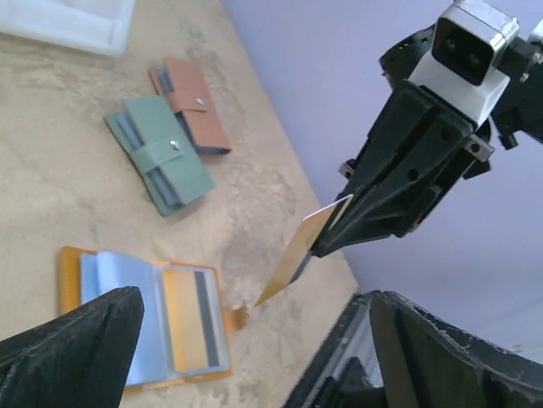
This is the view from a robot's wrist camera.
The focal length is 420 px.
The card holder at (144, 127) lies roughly 273 millimeters from the fingertips.
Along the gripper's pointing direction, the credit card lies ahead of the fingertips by 89 millimeters.
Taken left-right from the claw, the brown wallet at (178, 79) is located 97 millimeters left.
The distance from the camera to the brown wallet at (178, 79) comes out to 442 millimeters.
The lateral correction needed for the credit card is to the right.
